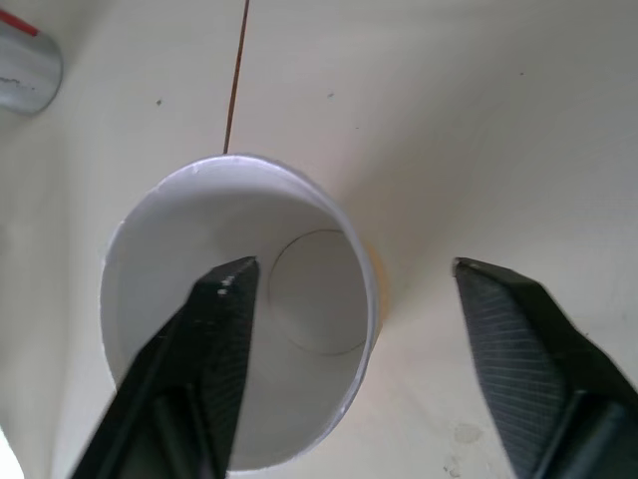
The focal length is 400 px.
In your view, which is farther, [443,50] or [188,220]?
[443,50]

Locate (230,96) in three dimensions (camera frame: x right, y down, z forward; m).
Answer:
(-0.042, -0.070, 0.189)

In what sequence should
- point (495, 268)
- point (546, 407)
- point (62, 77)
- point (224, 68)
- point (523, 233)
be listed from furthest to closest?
point (62, 77) → point (224, 68) → point (523, 233) → point (495, 268) → point (546, 407)

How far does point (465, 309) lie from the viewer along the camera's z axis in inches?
3.86

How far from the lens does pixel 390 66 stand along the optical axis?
162 millimetres

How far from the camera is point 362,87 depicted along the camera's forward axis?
0.166 m

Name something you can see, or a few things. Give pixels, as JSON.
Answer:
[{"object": "cup", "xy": [309, 289]}]

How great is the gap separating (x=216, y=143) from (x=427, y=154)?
9.9 cm

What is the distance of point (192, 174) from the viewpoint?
0.326ft

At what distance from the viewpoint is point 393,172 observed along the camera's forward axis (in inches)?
6.27

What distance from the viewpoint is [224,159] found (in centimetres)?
9.4

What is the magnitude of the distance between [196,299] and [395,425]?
0.113 metres

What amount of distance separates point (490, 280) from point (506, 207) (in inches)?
2.97

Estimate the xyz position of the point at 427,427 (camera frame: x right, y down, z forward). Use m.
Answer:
(0.041, 0.071, 0.148)

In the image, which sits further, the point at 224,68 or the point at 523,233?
the point at 224,68

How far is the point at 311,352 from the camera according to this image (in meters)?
0.161

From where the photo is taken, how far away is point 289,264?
17.0 cm

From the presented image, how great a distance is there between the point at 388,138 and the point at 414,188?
0.93 inches
